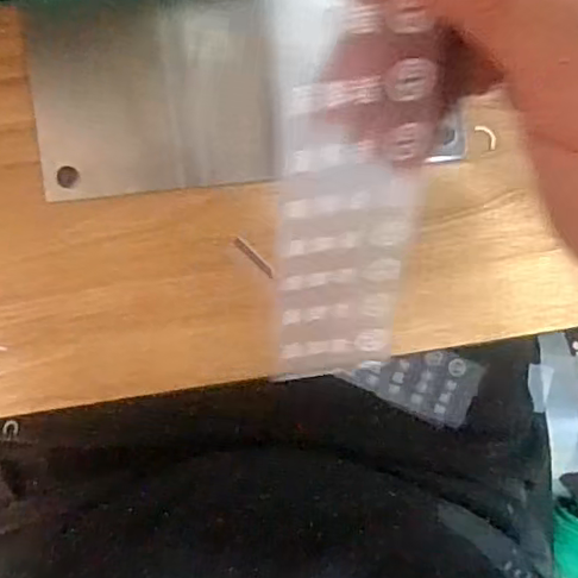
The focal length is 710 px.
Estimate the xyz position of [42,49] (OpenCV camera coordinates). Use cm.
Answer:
(-8.1, -7.9, 22.8)

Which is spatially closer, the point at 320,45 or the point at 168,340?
the point at 320,45

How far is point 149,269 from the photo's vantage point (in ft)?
0.782

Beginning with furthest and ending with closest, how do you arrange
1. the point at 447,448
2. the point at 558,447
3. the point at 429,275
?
the point at 558,447, the point at 447,448, the point at 429,275

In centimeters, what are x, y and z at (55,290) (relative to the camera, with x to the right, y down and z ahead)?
(-7.8, 0.1, 23.4)

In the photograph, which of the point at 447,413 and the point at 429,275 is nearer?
the point at 429,275

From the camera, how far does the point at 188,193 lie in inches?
9.24

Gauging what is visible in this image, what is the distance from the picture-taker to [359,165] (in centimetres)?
18.5

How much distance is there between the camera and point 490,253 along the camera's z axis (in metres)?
0.256

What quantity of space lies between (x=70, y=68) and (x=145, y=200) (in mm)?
50

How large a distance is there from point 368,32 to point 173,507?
0.847ft

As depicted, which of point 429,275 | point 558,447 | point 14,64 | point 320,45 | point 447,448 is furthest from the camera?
point 558,447

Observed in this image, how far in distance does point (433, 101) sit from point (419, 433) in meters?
0.298

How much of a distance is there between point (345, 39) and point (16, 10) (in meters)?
0.124

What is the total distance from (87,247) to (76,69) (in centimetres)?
5.9

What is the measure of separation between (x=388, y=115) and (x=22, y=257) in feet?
0.424

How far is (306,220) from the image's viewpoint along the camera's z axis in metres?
0.195

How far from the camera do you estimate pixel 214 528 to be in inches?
13.13

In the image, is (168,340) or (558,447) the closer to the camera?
(168,340)

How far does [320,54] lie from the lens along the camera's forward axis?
163mm

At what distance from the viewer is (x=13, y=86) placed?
0.744 ft

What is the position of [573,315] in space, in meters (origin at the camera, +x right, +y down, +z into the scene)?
(0.104, 0.010, 0.264)

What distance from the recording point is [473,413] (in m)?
0.450
